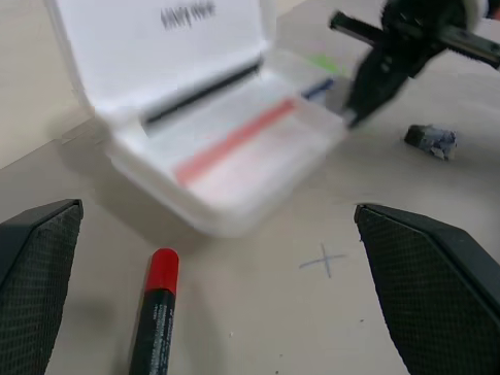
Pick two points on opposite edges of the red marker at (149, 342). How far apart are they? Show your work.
Actual size ~ 1.5 cm
Opposite edges: (135, 340), (169, 346)
Size in the image = sqrt((169 - 135)**2 + (346 - 340)**2) = 35 px
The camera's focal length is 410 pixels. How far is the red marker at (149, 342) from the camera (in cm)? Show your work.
Distance from the camera = focal length * actual size / size in the image = 410 * 1.5 / 35 = 17.6 cm
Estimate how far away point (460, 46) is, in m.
0.259
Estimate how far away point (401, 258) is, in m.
0.082
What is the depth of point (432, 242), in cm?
7.4
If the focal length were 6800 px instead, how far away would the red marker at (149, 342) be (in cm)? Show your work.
Distance from the camera = focal length * actual size / size in the image = 6800 * 1.5 / 35 = 291.4 cm
